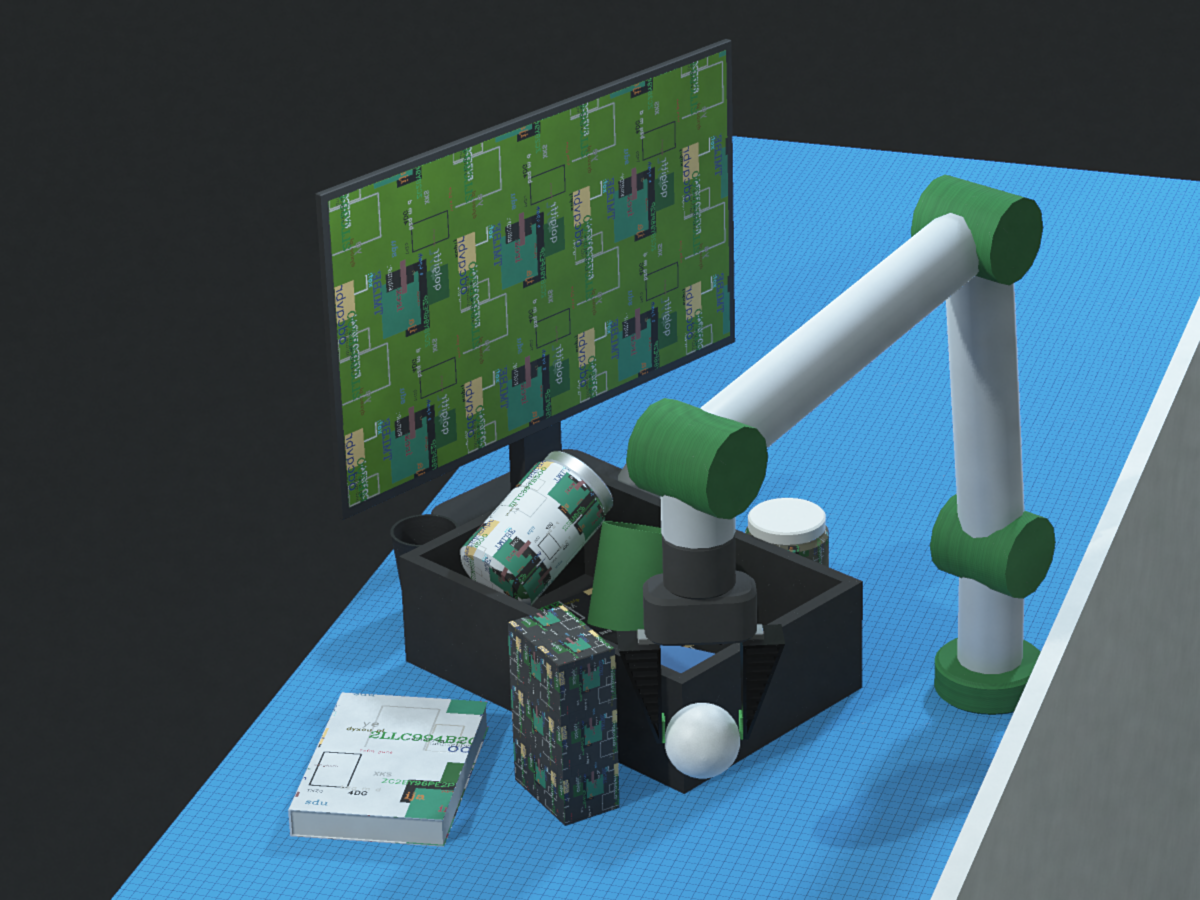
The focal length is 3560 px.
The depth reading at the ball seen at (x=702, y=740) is 10.2 ft.
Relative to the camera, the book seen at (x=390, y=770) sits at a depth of 11.0 ft.
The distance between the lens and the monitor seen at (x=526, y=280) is 12.2 ft.
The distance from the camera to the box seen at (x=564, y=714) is 10.6 ft.
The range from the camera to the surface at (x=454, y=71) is 24.5 ft.
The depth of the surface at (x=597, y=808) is 10.9 ft.
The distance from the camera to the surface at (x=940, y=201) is 10.6 ft.
